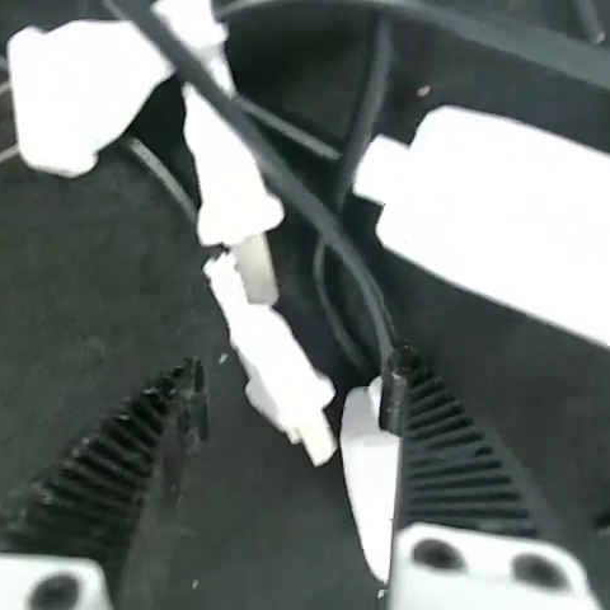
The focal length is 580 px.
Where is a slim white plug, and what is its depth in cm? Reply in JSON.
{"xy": [268, 357], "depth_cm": 12.5}
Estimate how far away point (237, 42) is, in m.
0.108
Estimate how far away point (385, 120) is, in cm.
11.4
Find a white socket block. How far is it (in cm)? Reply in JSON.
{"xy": [522, 229], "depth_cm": 9.8}
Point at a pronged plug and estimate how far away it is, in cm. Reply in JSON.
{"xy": [73, 83], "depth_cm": 10.0}
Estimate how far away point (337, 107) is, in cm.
11.3
